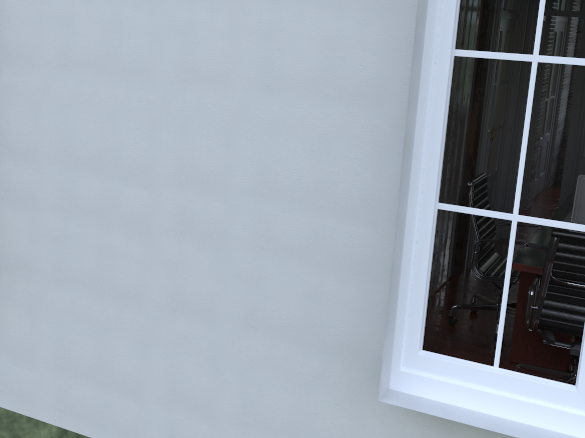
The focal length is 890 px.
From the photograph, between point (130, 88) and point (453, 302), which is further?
point (453, 302)

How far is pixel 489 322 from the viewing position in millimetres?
6371

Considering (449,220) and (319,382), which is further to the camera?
(449,220)

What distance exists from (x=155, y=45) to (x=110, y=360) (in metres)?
1.49

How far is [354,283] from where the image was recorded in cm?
355

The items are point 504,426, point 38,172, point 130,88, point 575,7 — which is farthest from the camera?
point 575,7

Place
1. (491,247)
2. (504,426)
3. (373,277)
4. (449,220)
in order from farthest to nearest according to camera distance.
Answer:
(449,220) > (491,247) > (373,277) > (504,426)

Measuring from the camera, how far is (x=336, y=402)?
12.1ft

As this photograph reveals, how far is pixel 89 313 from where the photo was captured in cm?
413

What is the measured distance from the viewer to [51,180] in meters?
4.08

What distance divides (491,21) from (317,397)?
429cm

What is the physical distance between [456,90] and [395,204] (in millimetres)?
3383

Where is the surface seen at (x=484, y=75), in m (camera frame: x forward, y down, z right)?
(7.12, -1.13, 1.50)

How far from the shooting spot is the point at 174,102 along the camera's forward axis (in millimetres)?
3729

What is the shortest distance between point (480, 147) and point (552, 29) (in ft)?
10.3

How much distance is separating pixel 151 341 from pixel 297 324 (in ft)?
2.42

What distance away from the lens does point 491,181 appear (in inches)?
327

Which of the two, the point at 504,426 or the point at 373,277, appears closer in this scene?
the point at 504,426

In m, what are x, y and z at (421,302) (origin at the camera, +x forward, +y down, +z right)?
(3.32, 0.31, 0.47)

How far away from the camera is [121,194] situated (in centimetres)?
393

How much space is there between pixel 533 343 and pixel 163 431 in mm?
2555

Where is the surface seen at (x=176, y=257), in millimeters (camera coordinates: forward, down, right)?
(3867, 169, -507)

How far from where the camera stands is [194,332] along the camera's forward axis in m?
3.90
